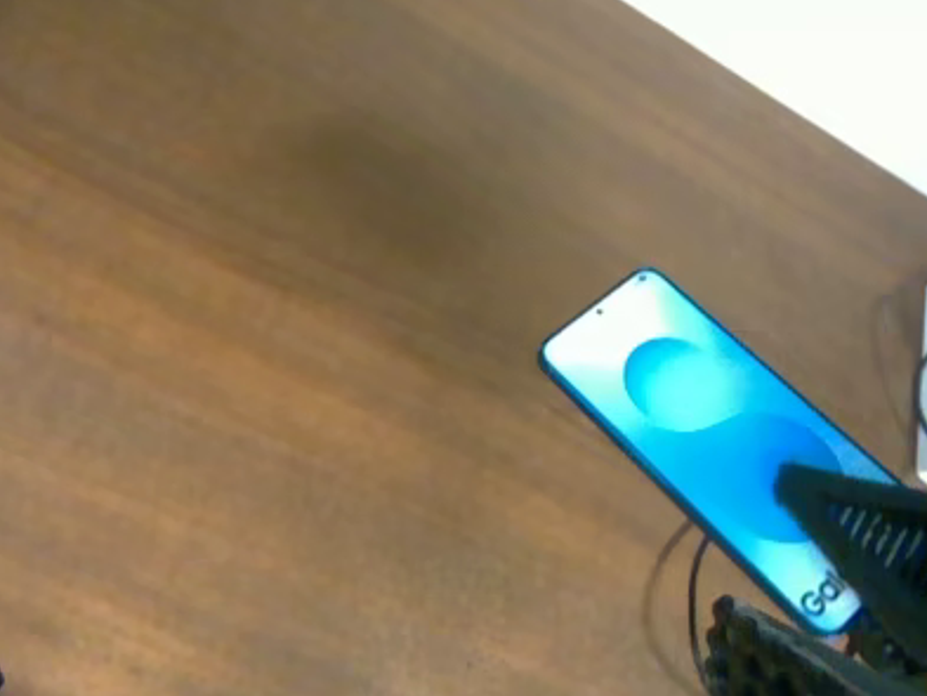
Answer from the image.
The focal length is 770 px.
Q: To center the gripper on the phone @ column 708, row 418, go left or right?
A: right
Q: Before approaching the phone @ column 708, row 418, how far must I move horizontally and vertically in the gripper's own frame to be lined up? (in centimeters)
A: right by 14.6 cm / down by 8.0 cm
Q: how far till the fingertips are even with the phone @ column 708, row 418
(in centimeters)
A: 20.6 cm
